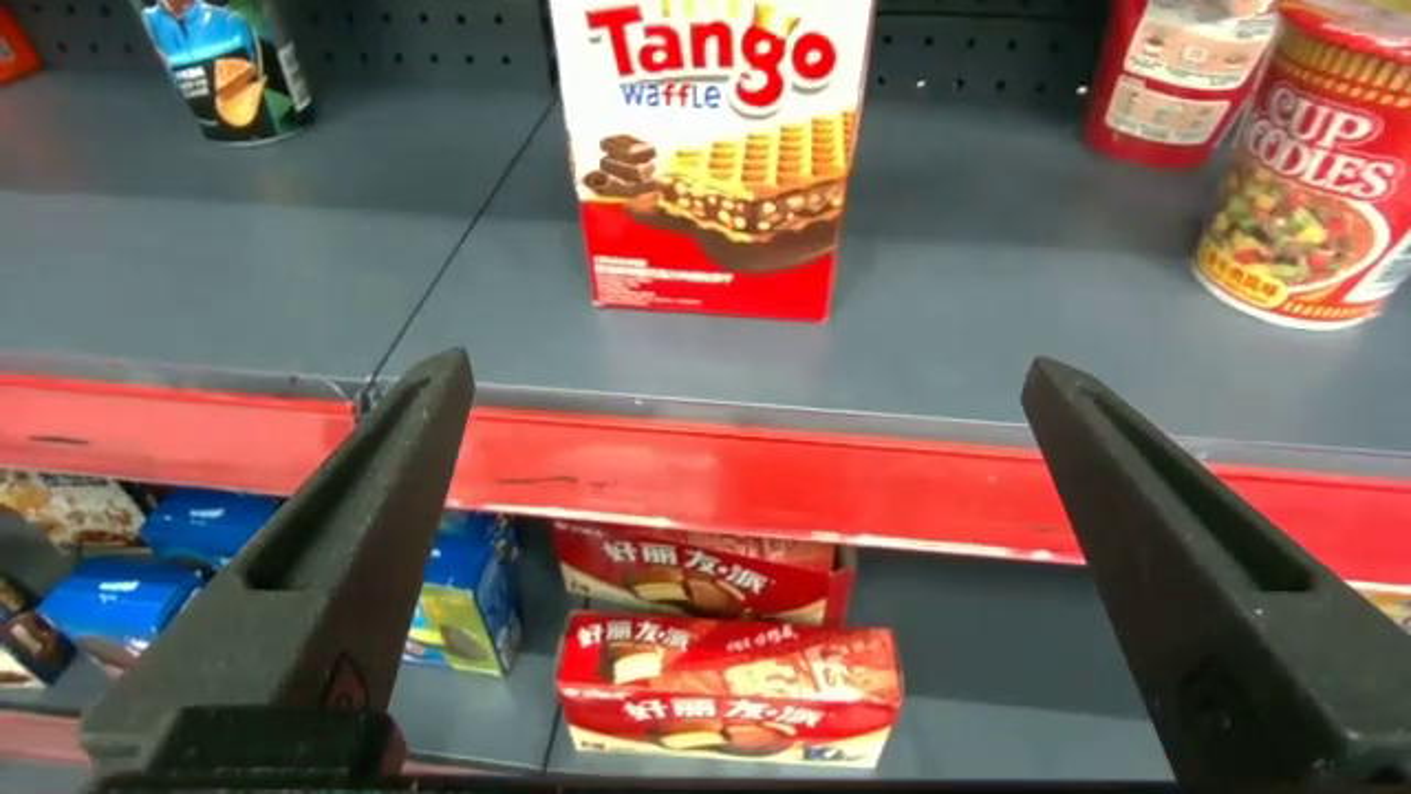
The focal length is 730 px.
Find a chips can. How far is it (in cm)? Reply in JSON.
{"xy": [221, 54], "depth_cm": 38.8}
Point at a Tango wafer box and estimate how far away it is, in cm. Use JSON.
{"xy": [717, 144], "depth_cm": 25.5}
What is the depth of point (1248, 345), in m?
0.290
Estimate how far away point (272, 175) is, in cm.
39.7
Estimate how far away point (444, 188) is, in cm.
38.4
